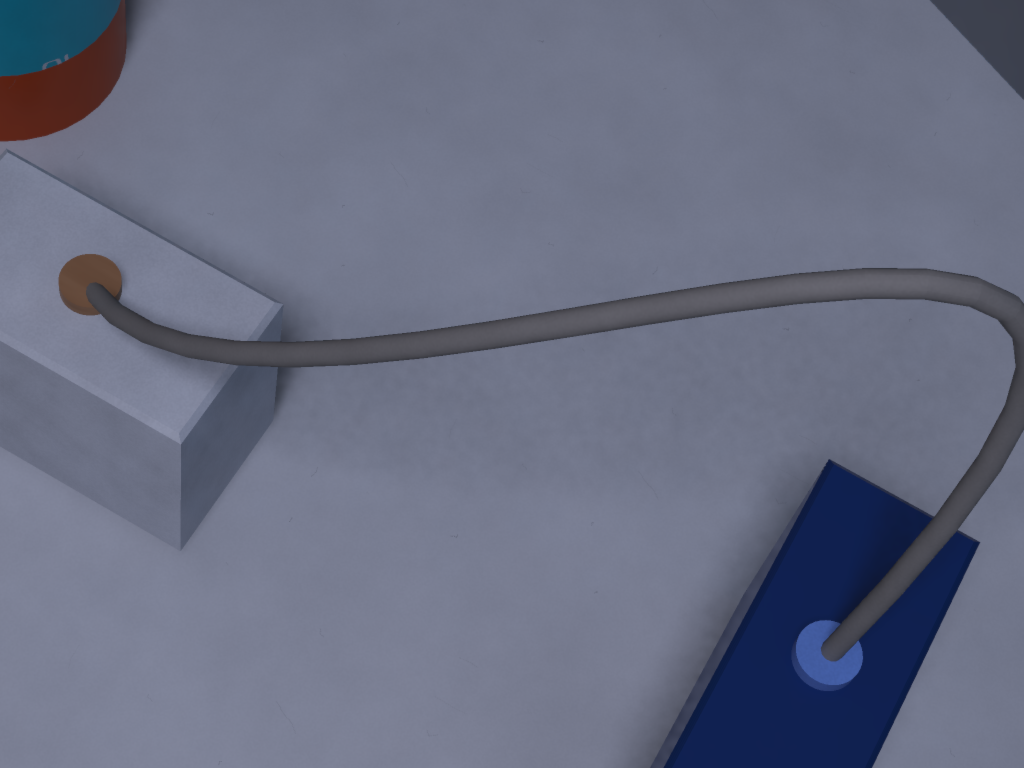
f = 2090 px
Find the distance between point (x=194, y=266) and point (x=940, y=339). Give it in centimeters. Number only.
28.9

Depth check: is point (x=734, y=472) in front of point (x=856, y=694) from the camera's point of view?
No.

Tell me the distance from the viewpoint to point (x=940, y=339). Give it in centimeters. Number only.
77.8

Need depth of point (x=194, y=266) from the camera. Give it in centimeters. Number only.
65.1

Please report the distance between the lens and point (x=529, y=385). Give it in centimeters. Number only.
74.5

